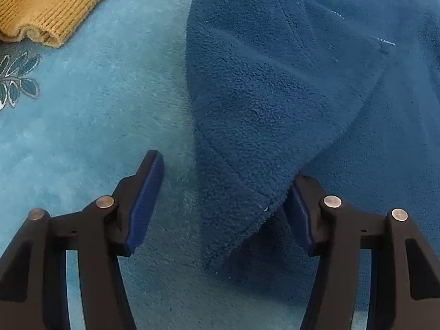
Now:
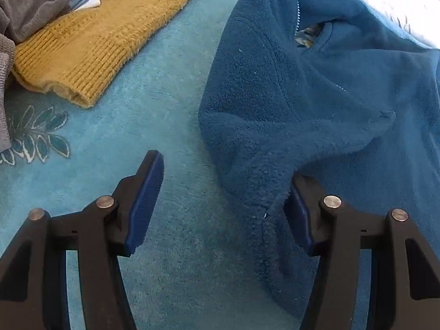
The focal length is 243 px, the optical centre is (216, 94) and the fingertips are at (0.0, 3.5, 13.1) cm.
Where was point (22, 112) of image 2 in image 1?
out of view
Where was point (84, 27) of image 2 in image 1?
out of view
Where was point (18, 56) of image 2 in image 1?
out of view
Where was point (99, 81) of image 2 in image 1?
[70, 19]
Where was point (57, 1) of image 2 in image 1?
out of view
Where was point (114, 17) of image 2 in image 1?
out of view
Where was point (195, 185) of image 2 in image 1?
[165, 115]
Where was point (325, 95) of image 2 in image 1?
[322, 23]
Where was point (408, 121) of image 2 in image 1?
[414, 57]
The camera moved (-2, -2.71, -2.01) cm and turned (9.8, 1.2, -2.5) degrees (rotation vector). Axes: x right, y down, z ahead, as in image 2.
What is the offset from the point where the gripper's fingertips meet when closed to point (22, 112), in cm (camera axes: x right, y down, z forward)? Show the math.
In image 1: out of view, so can't triangulate
Depth by eye ≈ 17.0 cm
Right of the camera ≈ -17.7 cm
Down from the camera ≈ 1.7 cm
Offset = (right, down, depth) − fingertips = (-17.7, 1.7, 17.0) − (0.0, 3.5, 13.1) = (-17.7, -1.8, 3.9) cm
Would closing now pinch that exact spot? no
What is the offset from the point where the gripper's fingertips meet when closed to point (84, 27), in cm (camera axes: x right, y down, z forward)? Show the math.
In image 1: out of view, so can't triangulate
Depth by eye ≈ 25.1 cm
Right of the camera ≈ -15.7 cm
Down from the camera ≈ -8.0 cm
Offset = (right, down, depth) − fingertips = (-15.7, -8.0, 25.1) − (0.0, 3.5, 13.1) = (-15.7, -11.5, 12.0) cm
Would closing now pinch that exact spot? no
